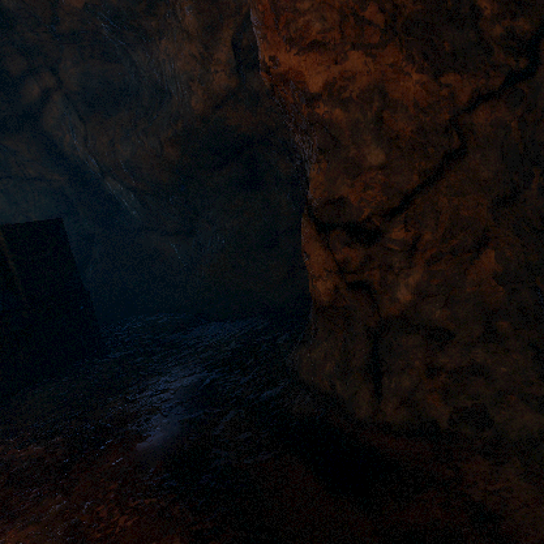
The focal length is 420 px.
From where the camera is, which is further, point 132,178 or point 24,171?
point 24,171

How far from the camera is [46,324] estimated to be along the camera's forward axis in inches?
193

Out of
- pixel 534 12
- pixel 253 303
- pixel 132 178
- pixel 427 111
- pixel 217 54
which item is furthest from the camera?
pixel 132 178

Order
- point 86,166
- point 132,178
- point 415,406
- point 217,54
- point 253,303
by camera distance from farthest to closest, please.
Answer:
point 86,166 → point 132,178 → point 253,303 → point 217,54 → point 415,406

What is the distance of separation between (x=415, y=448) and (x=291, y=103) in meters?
2.36

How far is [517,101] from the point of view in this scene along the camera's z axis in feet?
8.65

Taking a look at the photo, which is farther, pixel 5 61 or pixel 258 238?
pixel 5 61

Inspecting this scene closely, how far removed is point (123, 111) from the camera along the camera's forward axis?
22.3 feet

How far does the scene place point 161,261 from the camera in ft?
23.8

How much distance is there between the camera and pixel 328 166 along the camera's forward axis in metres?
2.71

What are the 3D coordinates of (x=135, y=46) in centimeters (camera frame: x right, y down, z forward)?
(-183, -307, 628)

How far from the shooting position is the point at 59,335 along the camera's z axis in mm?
5015

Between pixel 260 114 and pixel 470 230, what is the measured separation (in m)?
3.53

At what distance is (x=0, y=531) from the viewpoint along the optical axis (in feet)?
7.88

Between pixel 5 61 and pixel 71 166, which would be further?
pixel 71 166

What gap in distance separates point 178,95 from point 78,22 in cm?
180

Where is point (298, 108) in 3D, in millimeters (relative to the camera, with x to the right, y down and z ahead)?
(195, -1103, 2937)

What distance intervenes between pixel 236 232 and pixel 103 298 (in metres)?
2.92

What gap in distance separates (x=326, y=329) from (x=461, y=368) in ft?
3.80

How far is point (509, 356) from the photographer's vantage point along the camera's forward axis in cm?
214

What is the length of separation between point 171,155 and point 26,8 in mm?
2636

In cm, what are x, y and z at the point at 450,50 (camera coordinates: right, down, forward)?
(109, -134, 251)

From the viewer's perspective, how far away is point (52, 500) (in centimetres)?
255
